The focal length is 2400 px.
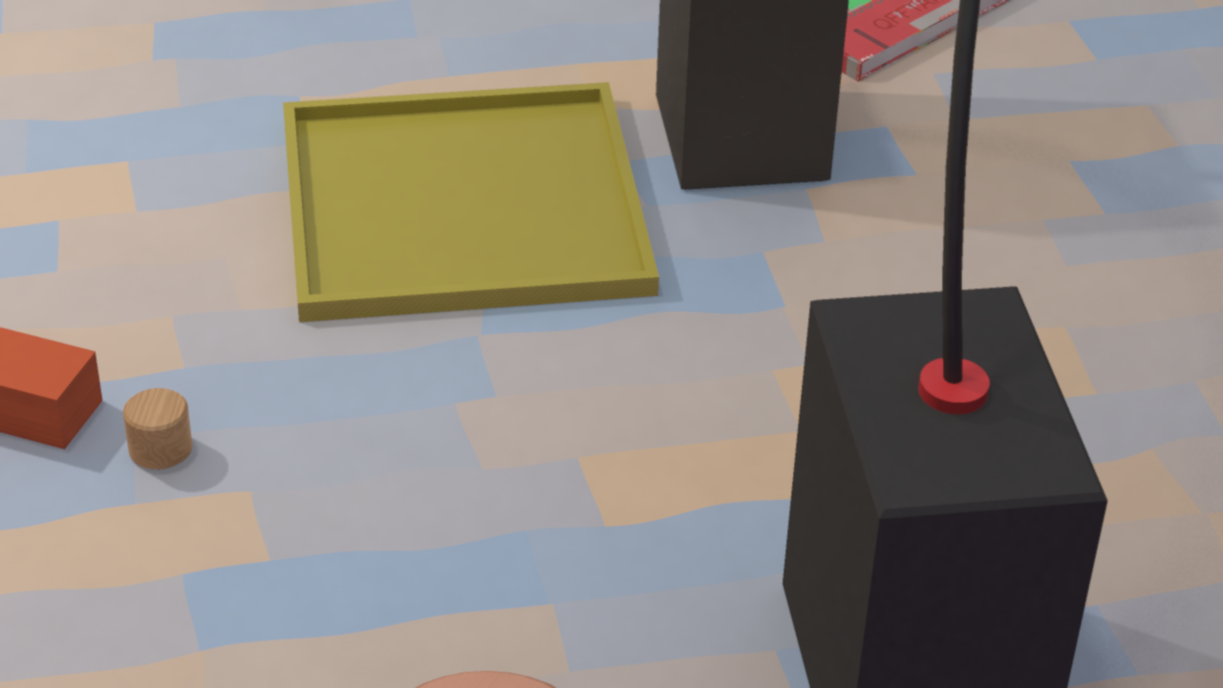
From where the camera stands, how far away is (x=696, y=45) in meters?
1.035

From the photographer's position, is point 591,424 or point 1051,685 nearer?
point 1051,685

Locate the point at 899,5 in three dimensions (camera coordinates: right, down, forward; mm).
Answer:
(143, -168, 1190)

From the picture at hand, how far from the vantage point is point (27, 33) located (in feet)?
3.845

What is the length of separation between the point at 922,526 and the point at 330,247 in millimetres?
390

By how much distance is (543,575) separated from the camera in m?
0.899

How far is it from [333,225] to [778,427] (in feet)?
0.741

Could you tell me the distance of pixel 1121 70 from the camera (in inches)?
46.08

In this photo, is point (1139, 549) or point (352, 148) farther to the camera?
point (352, 148)

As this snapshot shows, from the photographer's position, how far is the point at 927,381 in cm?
76.7

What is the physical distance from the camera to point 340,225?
1.056 metres

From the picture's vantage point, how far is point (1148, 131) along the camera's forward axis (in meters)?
1.131

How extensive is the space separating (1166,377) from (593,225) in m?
0.255

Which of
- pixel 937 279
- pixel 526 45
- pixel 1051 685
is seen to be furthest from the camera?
pixel 526 45

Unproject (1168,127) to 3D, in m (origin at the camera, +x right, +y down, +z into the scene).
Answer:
(0.263, -0.102, 1.134)

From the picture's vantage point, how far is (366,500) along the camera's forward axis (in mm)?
928

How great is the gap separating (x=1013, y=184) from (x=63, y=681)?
48.8 cm
